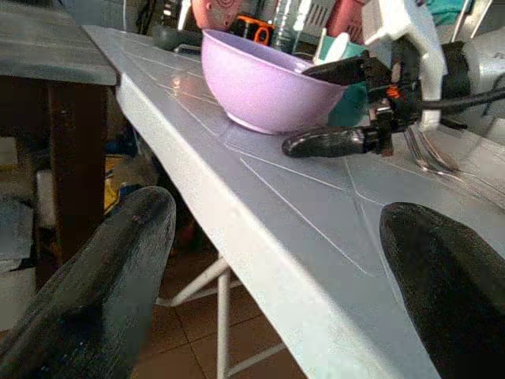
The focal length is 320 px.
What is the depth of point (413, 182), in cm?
29.0
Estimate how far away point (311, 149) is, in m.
0.25
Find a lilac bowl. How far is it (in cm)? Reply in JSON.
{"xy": [256, 82], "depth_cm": 25.4}
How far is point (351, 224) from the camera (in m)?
0.20
